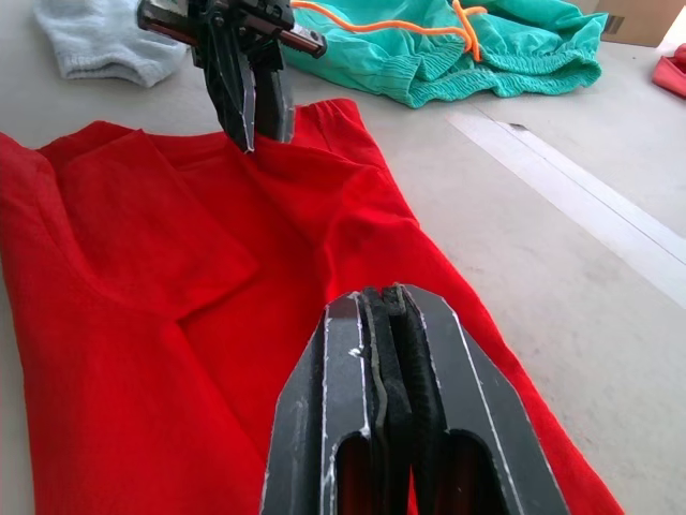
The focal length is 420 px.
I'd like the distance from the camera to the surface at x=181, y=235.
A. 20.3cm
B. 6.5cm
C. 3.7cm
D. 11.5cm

A

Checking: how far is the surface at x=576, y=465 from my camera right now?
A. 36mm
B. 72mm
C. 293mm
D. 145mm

D

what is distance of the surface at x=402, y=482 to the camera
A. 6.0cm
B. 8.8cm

A

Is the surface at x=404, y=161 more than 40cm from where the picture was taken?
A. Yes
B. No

B

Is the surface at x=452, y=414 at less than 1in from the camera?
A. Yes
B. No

B

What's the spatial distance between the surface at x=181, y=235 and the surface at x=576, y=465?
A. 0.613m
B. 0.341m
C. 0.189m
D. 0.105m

C

